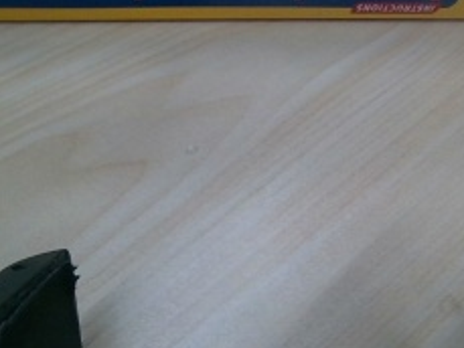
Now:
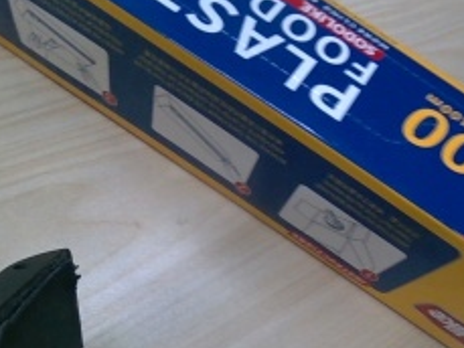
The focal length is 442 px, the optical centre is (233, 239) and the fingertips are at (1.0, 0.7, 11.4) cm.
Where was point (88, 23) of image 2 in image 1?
out of view
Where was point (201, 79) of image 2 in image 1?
out of view
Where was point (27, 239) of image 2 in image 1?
[25, 198]
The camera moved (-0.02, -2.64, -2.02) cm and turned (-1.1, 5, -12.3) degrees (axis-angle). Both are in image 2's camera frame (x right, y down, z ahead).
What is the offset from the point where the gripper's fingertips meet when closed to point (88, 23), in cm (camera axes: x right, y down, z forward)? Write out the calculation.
Match in image 1: out of view, so can't triangulate
Estimated depth ≈ 12.6 cm
Right of the camera = (x − centre x) × depth ÷ focal length = (88 − 233) × 12.6 ÷ 442 = -4.1 cm
Down from the camera = (y − centre y) × depth ÷ focal length = (23 − 239) × 12.6 ÷ 442 = -6.2 cm
Offset = (right, down, depth) − fingertips = (-4.1, -6.2, 12.6) − (1.0, 0.7, 11.4) = (-5.1, -6.9, 1.2) cm
Between the fingers? no
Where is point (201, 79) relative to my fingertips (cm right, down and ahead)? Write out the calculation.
Match in image 1: out of view, so can't triangulate
Estimated depth ≈ 11.9 cm
Right of the camera = (x − centre x) × depth ÷ focal length = (201 − 233) × 11.9 ÷ 442 = -0.9 cm
Down from the camera = (y − centre y) × depth ÷ focal length = (79 − 239) × 11.9 ÷ 442 = -4.3 cm
Offset = (right, down, depth) − fingertips = (-0.9, -4.3, 11.9) − (1.0, 0.7, 11.4) = (-1.9, -5.0, 0.5) cm
Between the fingers? no
